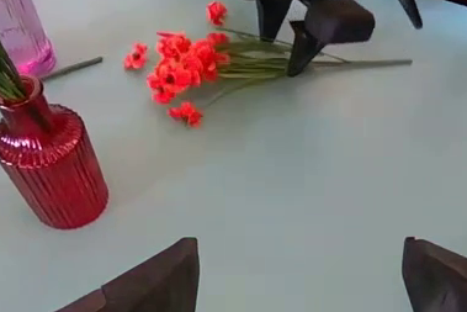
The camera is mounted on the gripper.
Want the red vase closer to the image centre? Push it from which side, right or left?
Left
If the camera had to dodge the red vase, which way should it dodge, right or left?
Right
